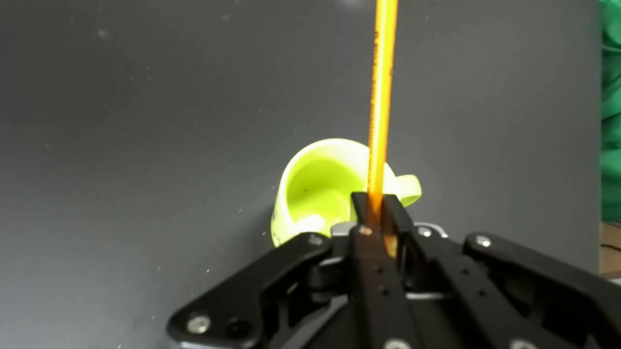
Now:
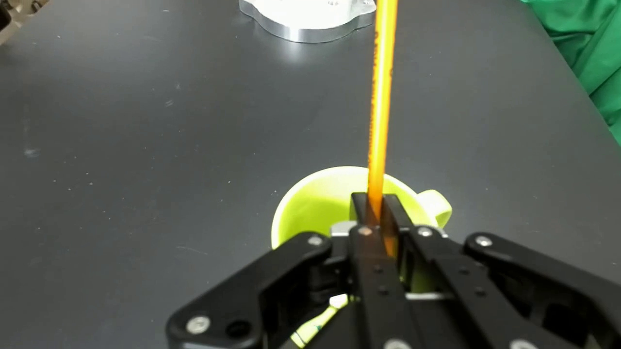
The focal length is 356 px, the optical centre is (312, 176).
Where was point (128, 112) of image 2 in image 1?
[187, 18]
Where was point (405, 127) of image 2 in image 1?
[423, 103]
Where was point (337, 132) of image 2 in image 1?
[362, 90]
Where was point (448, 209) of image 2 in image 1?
[418, 193]
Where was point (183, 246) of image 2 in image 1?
[212, 154]
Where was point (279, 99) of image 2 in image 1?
[322, 42]
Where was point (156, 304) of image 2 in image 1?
[185, 192]
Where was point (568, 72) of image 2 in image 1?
[595, 92]
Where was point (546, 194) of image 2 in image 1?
[512, 197]
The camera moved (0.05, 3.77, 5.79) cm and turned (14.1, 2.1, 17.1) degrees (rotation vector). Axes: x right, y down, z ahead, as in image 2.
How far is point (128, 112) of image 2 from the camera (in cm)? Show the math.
Same point in image 1: (187, 18)
Lens distortion: small
With the camera's turn undone = (187, 18) rotated by (-14.1, -2.1, -17.1) degrees = (154, 154)
Disparity in y = 154 - 112 = 42 px
Pixels from centre = 154 - 176 = -22 px
Depth = (focal length * move down - pixels from centre * move ahead) / disparity = (356 * 3.77 - (-22) * 5.79) / 42 = (1342.12 - (-127.38)) / 42 = 1469.5 / 42 = 35.0 cm
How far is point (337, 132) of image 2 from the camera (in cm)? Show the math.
Same point in image 1: (362, 90)
Lens distortion: small
With the camera's turn undone = (362, 90) rotated by (-14.1, -2.1, -17.1) degrees = (334, 170)
Disparity in y = 170 - 132 = 38 px
Pixels from centre = 170 - 176 = -6 px
Depth = (focal length * move down - pixels from centre * move ahead) / disparity = (356 * 3.77 - (-6) * 5.79) / 38 = (1342.12 - (-34.74)) / 38 = 1376.86 / 38 = 36.2 cm
